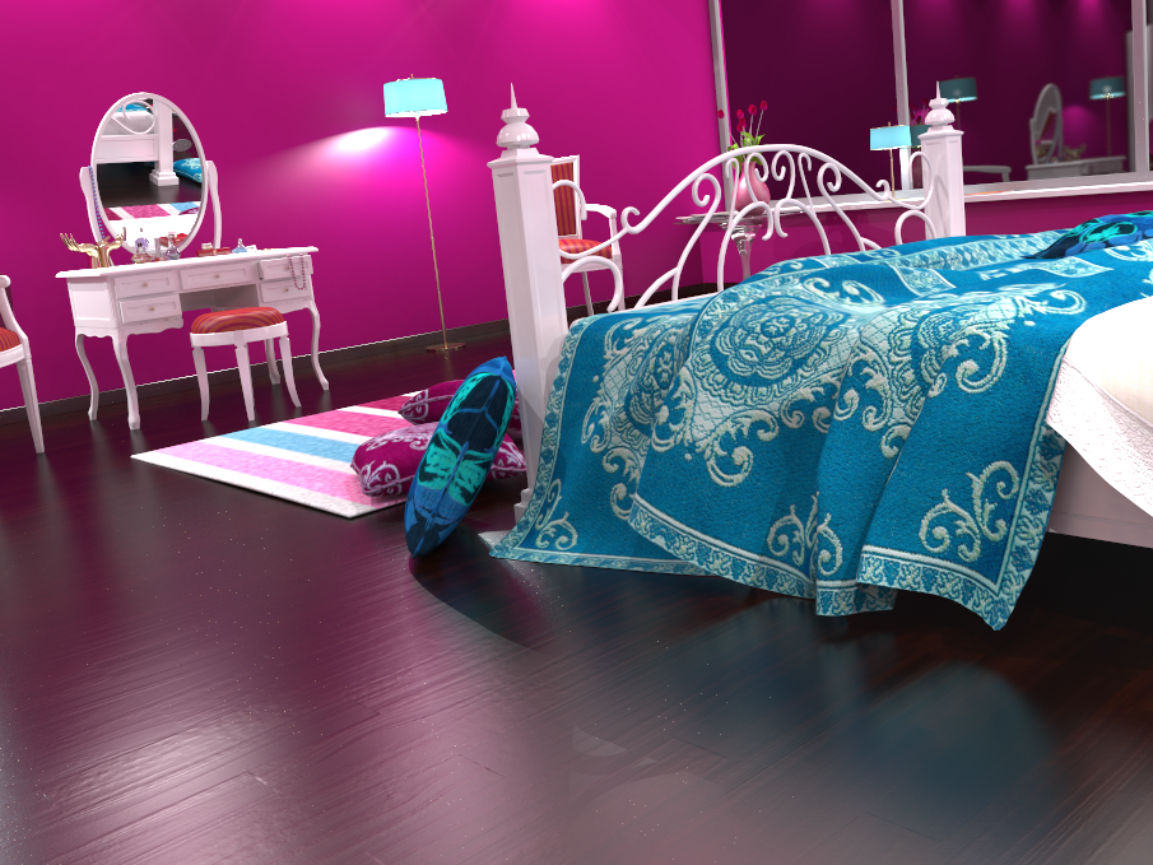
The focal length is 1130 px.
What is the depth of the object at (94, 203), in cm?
447.8
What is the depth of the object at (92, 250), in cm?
439.0
